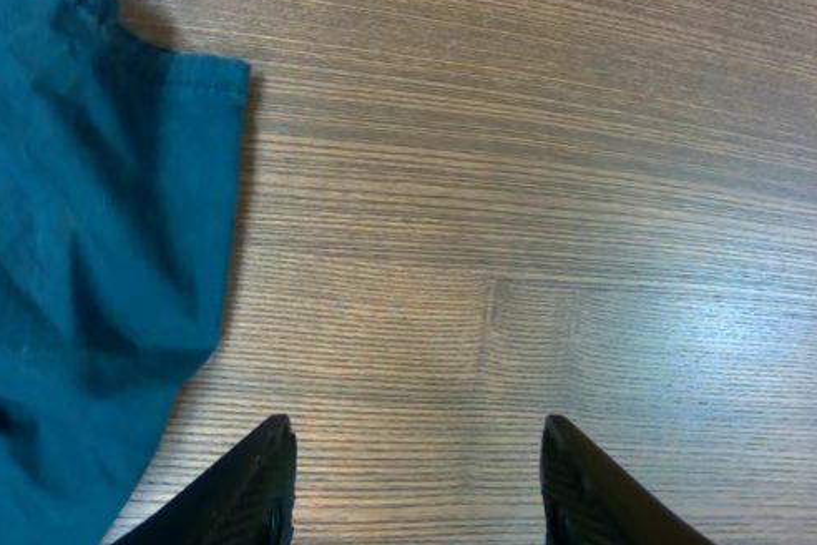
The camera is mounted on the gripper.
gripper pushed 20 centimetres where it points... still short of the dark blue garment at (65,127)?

no

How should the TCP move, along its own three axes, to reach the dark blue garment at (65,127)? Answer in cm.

9.8 left, then 3.8 up, then 7.6 forward

